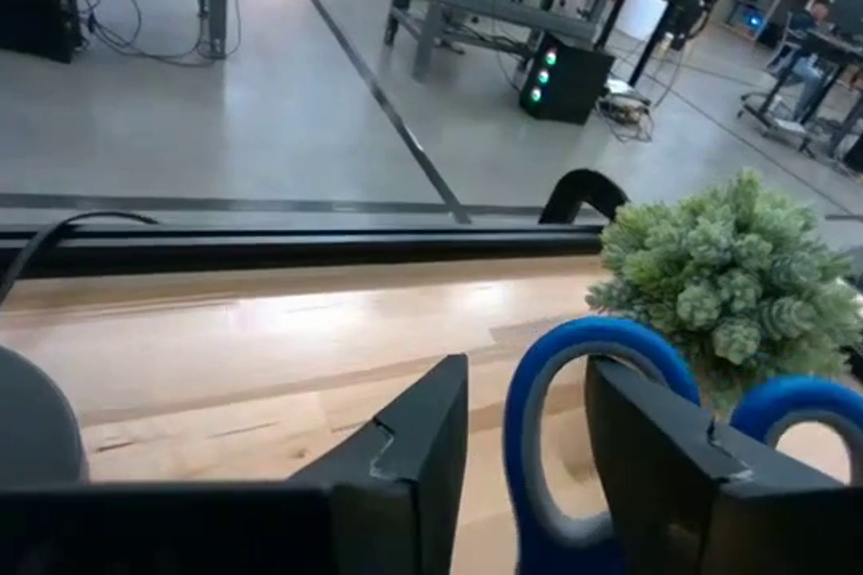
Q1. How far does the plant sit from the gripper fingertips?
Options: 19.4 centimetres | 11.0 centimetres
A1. 19.4 centimetres

